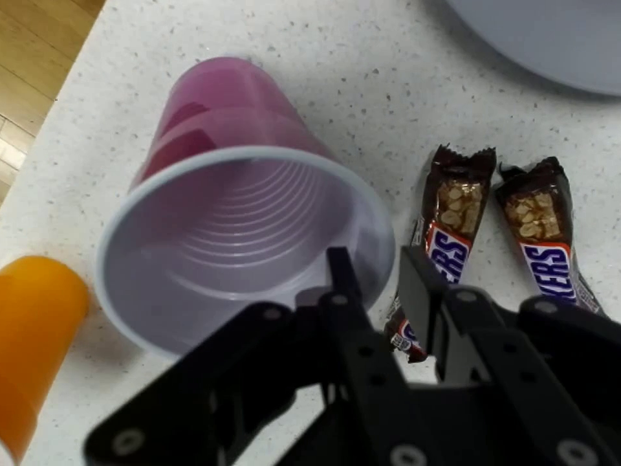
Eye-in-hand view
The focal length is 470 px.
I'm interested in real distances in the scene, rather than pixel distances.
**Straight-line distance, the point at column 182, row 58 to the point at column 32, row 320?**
Roughly 16.1 cm

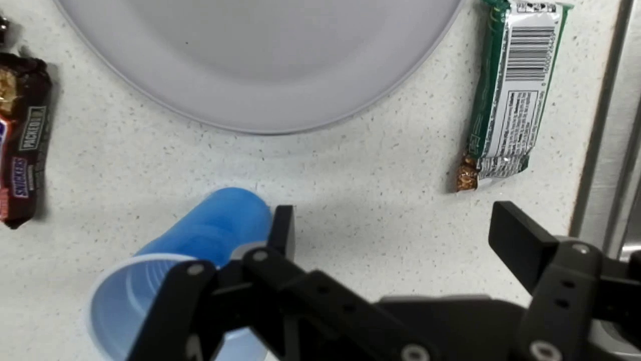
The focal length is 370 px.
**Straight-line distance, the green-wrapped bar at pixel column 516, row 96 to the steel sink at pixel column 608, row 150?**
Roughly 10.2 cm

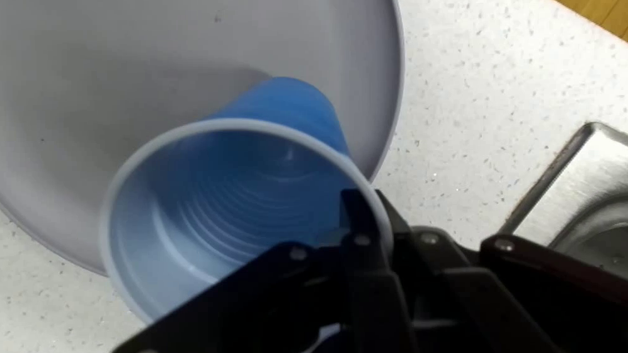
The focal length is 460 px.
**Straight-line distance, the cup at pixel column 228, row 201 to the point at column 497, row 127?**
Roughly 17.0 cm

